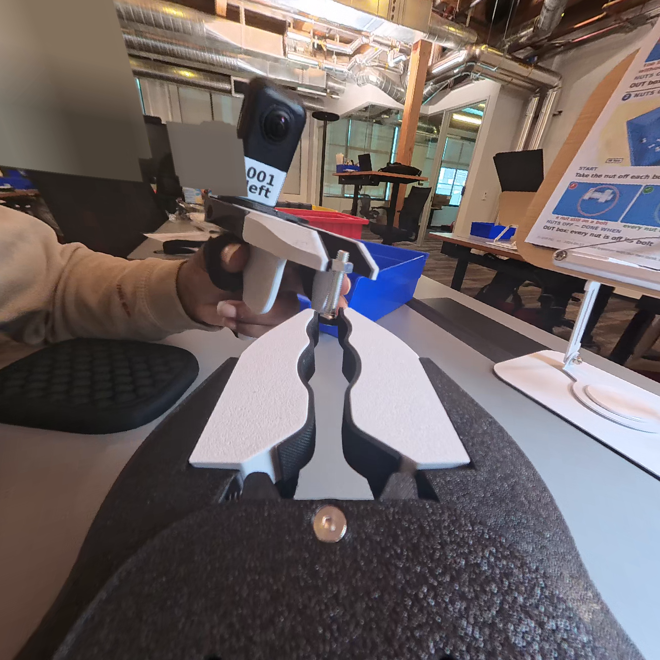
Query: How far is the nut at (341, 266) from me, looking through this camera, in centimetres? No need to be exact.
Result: about 13 cm
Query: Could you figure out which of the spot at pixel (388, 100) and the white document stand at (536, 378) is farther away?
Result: the spot at pixel (388, 100)
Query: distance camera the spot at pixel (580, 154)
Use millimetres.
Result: about 314 mm
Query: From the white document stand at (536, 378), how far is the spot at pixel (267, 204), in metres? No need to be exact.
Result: about 0.39 m
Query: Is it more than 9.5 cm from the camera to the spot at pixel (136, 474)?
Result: no
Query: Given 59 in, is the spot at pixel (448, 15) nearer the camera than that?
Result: no
